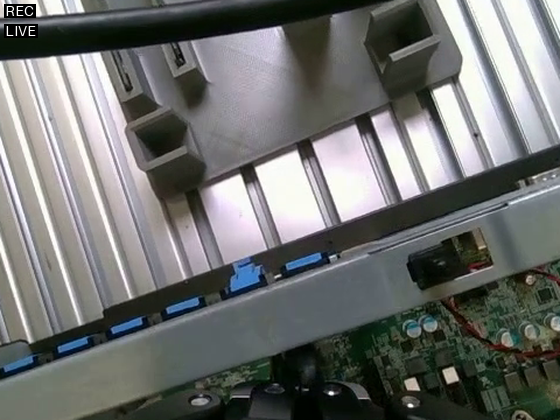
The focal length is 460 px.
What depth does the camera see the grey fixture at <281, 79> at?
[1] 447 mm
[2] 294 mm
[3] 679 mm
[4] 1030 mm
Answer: 2
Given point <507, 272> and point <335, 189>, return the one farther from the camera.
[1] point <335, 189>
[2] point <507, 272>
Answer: 1
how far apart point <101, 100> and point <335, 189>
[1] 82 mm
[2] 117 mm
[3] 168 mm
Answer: 3
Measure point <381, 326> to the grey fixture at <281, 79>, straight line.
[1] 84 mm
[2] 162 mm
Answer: 2
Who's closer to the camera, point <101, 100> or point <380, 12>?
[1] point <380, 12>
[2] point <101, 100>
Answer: 1
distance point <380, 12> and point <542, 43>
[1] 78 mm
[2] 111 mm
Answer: 2
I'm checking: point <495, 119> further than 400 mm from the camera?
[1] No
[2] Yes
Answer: 1
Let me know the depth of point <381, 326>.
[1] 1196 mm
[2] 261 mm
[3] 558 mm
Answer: 2
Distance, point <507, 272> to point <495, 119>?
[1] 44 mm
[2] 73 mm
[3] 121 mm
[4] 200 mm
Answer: 4
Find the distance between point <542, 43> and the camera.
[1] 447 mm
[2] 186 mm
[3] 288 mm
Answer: 3
